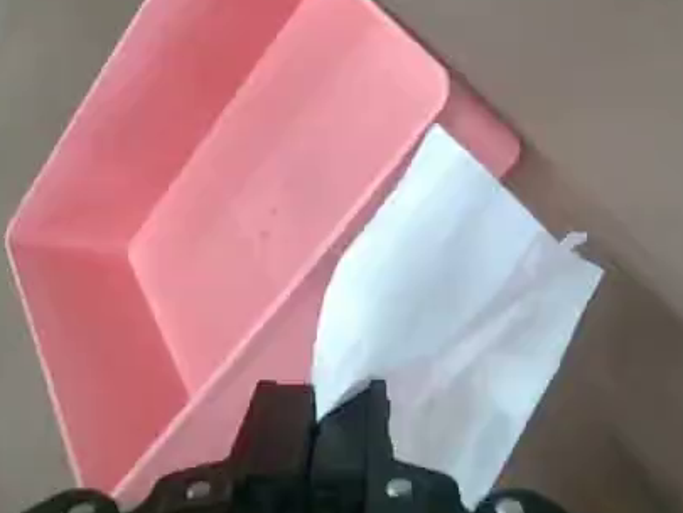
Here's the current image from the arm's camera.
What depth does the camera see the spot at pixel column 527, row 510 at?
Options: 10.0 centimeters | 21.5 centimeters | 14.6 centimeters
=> 10.0 centimeters
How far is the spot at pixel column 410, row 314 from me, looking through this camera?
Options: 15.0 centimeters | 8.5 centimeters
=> 15.0 centimeters
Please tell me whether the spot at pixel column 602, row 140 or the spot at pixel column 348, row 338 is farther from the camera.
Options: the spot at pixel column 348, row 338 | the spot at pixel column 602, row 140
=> the spot at pixel column 602, row 140
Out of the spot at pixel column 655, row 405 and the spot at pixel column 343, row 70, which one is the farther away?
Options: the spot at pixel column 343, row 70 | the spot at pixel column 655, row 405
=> the spot at pixel column 343, row 70
